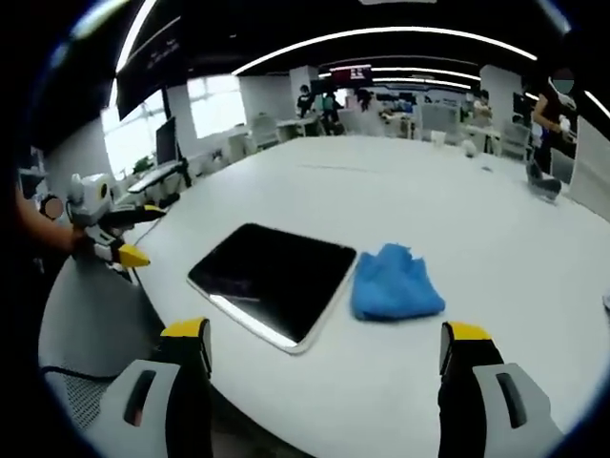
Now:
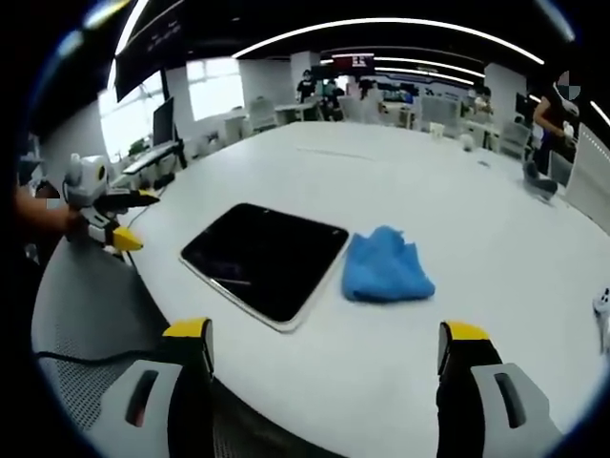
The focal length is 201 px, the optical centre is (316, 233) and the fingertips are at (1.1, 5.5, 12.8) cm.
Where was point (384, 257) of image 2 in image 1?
[393, 274]
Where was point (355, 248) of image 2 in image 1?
[363, 267]
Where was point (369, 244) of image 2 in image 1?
[377, 262]
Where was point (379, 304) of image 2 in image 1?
[389, 323]
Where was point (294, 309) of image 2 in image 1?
[304, 331]
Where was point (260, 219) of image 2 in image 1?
[267, 240]
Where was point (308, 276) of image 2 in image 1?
[317, 297]
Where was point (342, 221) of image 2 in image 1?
[348, 238]
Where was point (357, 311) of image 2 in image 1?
[367, 330]
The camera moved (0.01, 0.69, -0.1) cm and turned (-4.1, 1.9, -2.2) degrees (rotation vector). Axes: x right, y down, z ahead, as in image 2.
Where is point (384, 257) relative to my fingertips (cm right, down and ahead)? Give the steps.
Match in image 1: (393, 274)
Lens distortion: small
Without the rotation = (393, 274) rotated by (4.1, -1.9, 2.2) degrees = (383, 262)
Parallax in y = 262 - 257 = 5 px, too small to triangulate
Estimated depth ≈ 20.7 cm
Right of the camera ≈ 7.3 cm
Down from the camera ≈ 2.6 cm
From the fingertips = (right, down, depth) - fingertips = (7.3, 2.6, 20.7) - (1.1, 5.5, 12.8) = (6.2, -2.9, 7.9) cm
Is that point where the fingertips would close? no
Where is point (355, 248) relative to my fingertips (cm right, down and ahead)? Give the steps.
Match in image 1: (363, 267)
Lens distortion: small
Without the rotation = (363, 267) rotated by (4.1, -1.9, 2.2) degrees = (355, 254)
Parallax in y = 254 - 248 = 6 px, too small to triangulate
Estimated depth ≈ 24.4 cm
Right of the camera = (x - centre x) × depth / focal length = (355 - 316) × 24.4 / 201 = 4.7 cm
Down from the camera = (y - centre y) × depth / focal length = (248 - 233) × 24.4 / 201 = 1.8 cm
From the fingertips = (right, down, depth) - fingertips = (4.7, 1.8, 24.4) - (1.1, 5.5, 12.8) = (3.6, -3.7, 11.6) cm
Is that point where the fingertips would close? no
